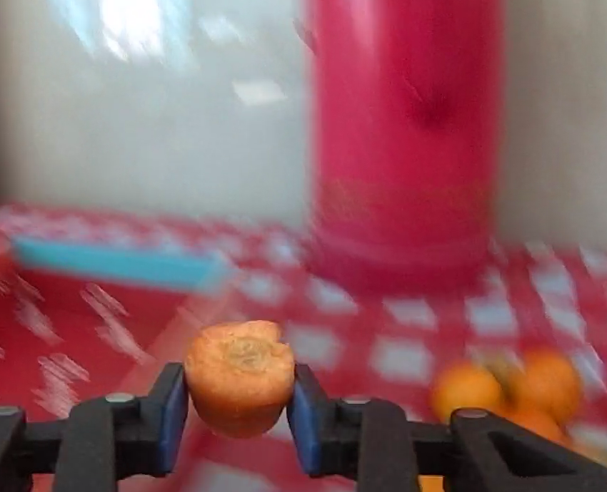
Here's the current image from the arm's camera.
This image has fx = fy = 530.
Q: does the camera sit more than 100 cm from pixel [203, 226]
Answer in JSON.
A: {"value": false}
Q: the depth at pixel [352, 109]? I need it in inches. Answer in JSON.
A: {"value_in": 13.7}
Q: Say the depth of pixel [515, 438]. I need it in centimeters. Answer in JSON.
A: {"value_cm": 8.1}
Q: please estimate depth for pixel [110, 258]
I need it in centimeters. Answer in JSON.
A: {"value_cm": 32.0}
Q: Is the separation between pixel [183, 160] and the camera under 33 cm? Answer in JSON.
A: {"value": false}
